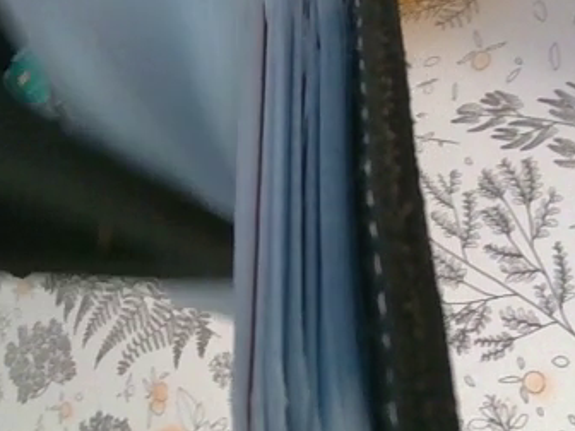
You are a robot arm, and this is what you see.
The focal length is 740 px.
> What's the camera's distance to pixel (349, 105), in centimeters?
Roughly 7.6 cm.
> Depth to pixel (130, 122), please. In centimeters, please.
About 12.1 cm.
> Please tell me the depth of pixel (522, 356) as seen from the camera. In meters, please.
Around 0.301 m.
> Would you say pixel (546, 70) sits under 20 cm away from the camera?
Nope.
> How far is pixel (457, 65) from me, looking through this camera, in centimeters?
Approximately 34.9 cm.
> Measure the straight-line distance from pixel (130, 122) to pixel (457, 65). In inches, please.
roughly 10.2 in
